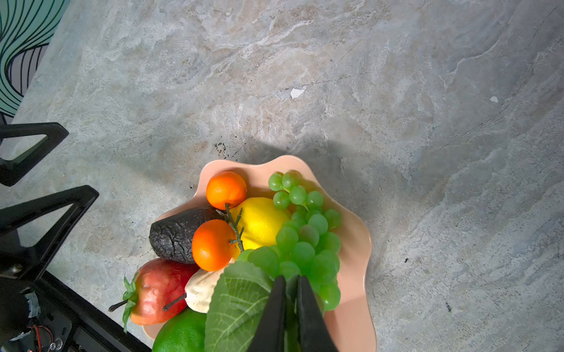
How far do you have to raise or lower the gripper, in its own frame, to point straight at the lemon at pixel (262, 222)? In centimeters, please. down: 4.4
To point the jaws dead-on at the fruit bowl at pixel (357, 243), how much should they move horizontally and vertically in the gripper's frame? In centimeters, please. right: 6.7, down: 5.7
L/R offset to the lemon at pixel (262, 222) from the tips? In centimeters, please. left: 2.6
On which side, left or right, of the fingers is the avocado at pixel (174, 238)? left
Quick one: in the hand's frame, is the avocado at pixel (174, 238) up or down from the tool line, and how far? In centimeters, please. down: 5.3
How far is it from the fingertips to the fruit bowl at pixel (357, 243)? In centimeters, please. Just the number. 11.9
